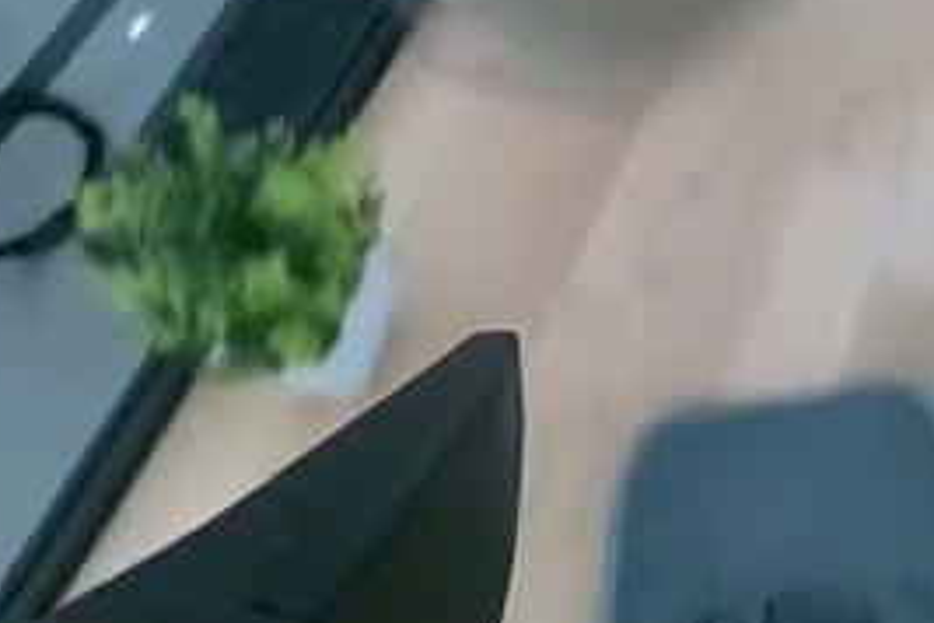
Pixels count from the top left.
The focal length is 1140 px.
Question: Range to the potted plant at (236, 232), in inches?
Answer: 18 inches

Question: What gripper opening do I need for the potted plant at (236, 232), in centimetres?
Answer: 11 centimetres

